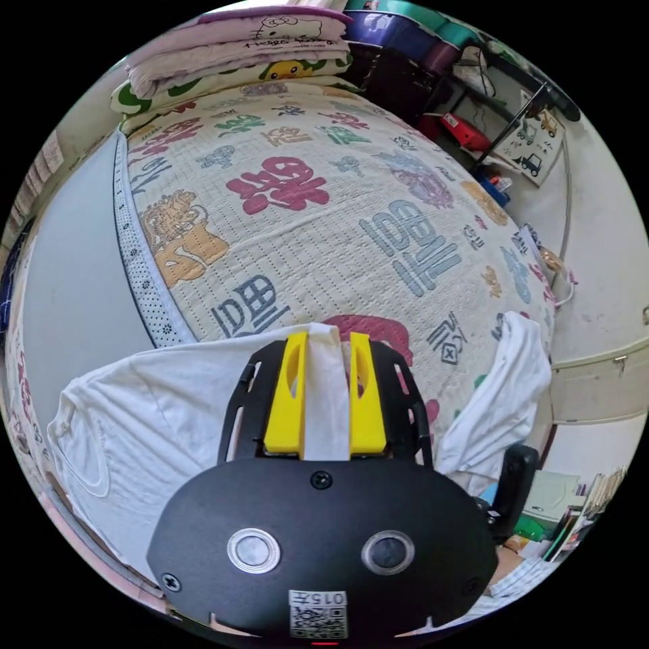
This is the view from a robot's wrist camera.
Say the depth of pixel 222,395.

16.2 centimetres

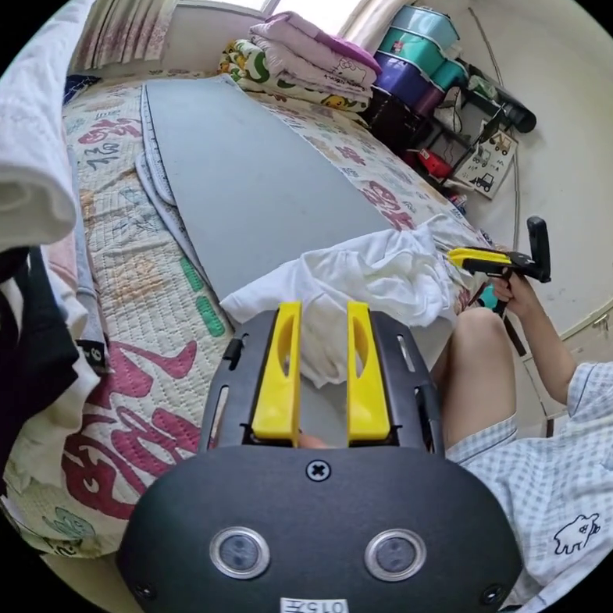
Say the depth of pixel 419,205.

76.7 centimetres

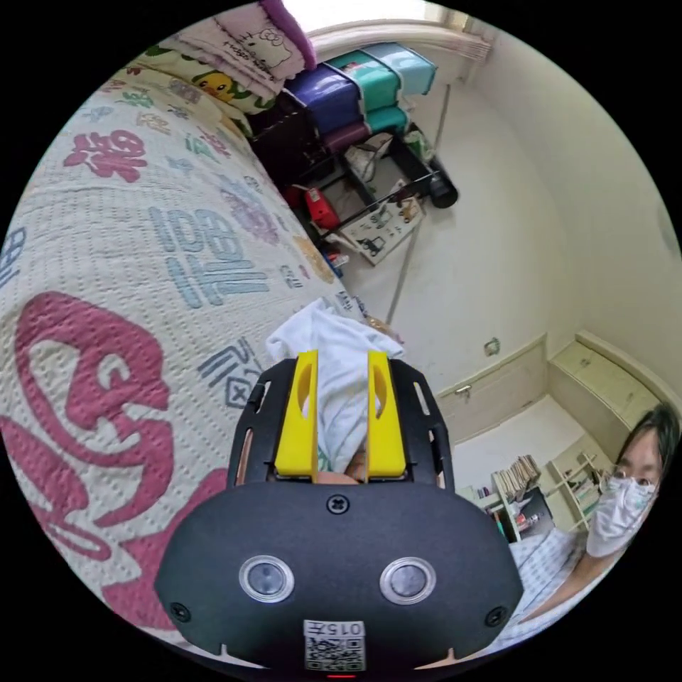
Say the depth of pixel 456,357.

202.2 centimetres

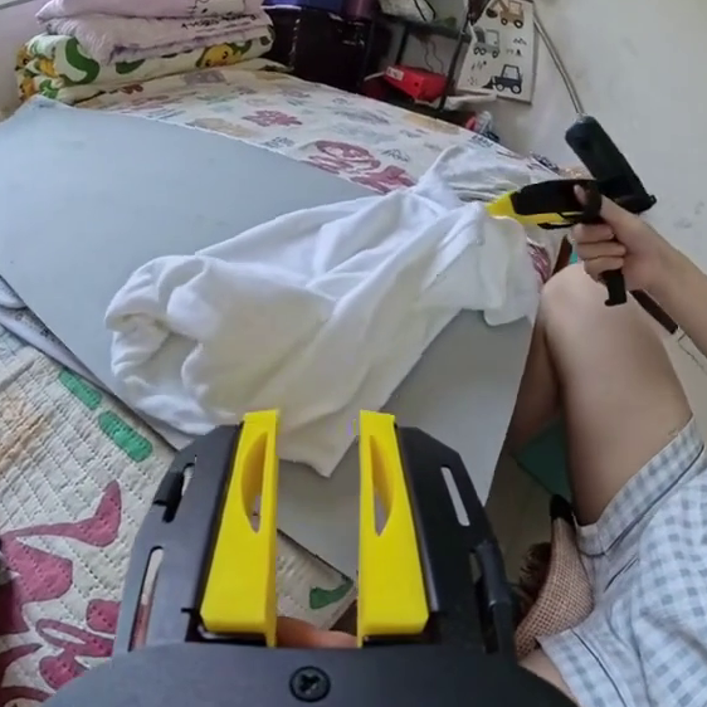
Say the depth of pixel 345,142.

73.0 centimetres

